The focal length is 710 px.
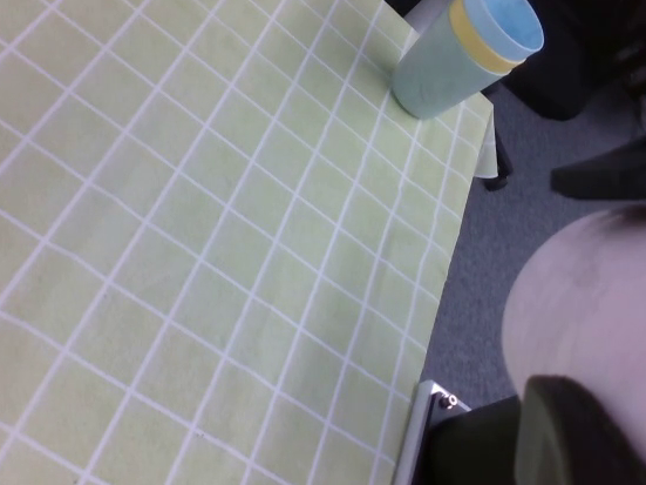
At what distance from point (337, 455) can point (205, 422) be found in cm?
10.8

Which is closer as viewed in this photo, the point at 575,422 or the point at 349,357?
the point at 575,422

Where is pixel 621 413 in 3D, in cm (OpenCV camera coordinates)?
(4.2, 2.4, 10.2)

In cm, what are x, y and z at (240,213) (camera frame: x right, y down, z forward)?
(-6.5, -2.3, 56.5)

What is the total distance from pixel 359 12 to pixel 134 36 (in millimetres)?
310

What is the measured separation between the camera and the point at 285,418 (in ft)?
1.663

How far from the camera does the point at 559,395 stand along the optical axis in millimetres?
105

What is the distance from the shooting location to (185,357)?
479mm

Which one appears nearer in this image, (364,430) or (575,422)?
(575,422)

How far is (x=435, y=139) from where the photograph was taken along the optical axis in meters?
0.784

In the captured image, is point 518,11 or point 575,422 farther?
point 518,11

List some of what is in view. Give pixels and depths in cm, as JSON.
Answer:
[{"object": "stacked cups", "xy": [469, 44], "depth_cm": 63.1}]

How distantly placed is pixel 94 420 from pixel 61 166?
0.174 m

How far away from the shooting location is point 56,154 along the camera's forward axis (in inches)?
19.15

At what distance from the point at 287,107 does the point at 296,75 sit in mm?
45

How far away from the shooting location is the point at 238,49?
2.134ft

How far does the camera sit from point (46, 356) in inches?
16.64

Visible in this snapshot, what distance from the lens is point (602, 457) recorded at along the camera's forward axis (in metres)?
0.086
